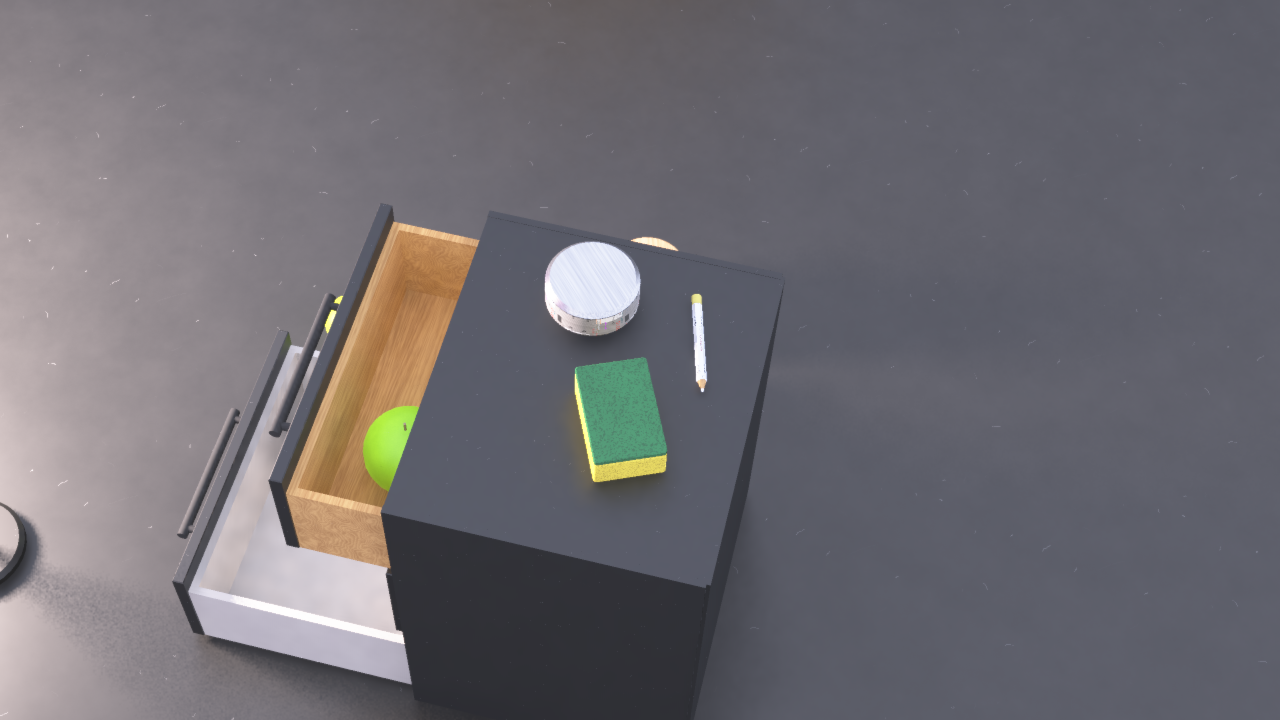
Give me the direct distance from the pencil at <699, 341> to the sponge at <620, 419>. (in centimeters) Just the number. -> 12
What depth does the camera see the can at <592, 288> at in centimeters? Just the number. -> 162
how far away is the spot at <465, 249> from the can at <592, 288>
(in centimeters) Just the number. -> 17
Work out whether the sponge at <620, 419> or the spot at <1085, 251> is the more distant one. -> spot at <1085, 251>
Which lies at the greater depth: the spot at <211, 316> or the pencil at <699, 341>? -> spot at <211, 316>
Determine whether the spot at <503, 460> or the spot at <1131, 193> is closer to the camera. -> spot at <503, 460>
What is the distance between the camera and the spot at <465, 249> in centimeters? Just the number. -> 173
